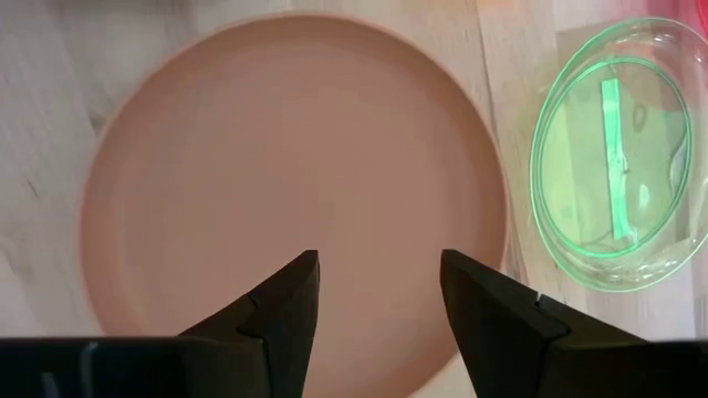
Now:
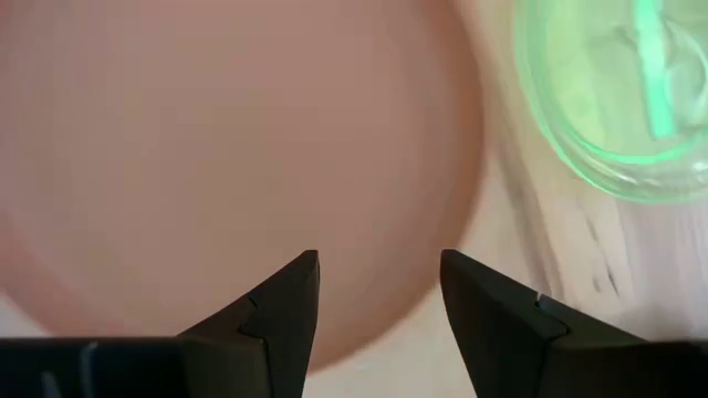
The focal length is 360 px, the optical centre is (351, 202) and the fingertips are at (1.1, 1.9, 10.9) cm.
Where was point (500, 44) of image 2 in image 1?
[511, 165]
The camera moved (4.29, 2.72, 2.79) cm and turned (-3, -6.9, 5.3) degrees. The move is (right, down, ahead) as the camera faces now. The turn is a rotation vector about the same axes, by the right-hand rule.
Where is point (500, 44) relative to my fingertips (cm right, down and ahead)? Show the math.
In image 1: (511, 165)
Lens distortion: small
Without the rotation = (511, 165) rotated by (3, 6.9, -5.3) degrees = (562, 125)
Shift in y = 125 - 44 = 81 px
Pixels from centre = 125 - 202 = -77 px
Depth = (focal length * move down - pixels from centre * move ahead) / shift = (360 * 2.72 - (-77) * 2.79) / 81 = (979.2 - (-214.83)) / 81 = 1194.03 / 81 = 14.7 cm
Right of the camera = (x - centre x) * depth / focal length = (500 - 351) * 14.7 / 360 = 6.1 cm
Down from the camera = (y - centre y) * depth / focal length = (44 - 202) * 14.7 / 360 = -6.5 cm
From the fingertips = (right, down, depth) - fingertips = (6.1, -6.5, 14.7) - (1.1, 1.9, 10.9) = (5.0, -8.4, 3.8) cm
Between the fingers? no
